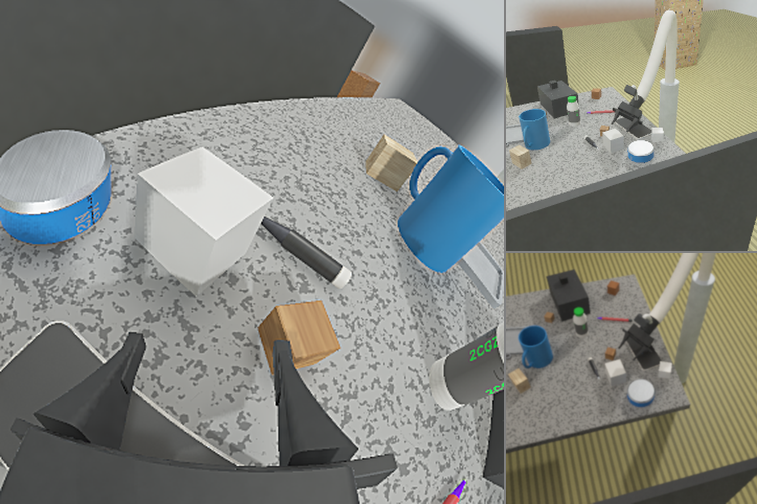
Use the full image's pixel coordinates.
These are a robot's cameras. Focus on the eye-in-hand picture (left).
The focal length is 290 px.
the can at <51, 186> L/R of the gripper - left
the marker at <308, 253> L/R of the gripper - right
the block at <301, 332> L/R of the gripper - right
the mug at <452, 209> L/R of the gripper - right
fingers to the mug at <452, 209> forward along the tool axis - 13.5 cm
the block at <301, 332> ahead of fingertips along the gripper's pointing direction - 1.9 cm
